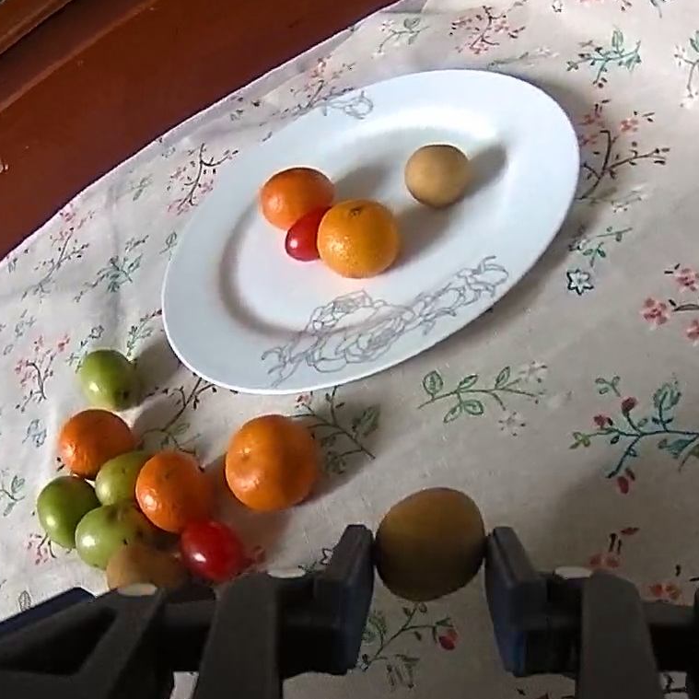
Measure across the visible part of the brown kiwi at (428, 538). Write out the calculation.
Real size ≈ 2.3 cm
Edges: (417, 492), (443, 597)
Size in pixels = sqrt((443 - 417)^2 + (597 - 492)^2) = 108 px
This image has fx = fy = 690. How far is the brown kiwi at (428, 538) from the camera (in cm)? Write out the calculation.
Distance from the camera = focal length * real size / size in pixels = 690 * 2.3 / 108 = 14.7 cm
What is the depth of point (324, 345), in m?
0.261
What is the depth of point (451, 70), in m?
0.338
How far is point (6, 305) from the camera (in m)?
0.421
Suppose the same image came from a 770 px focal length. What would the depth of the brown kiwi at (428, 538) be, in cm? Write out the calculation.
Distance from the camera = focal length * real size / size in pixels = 770 * 2.3 / 108 = 16.4 cm
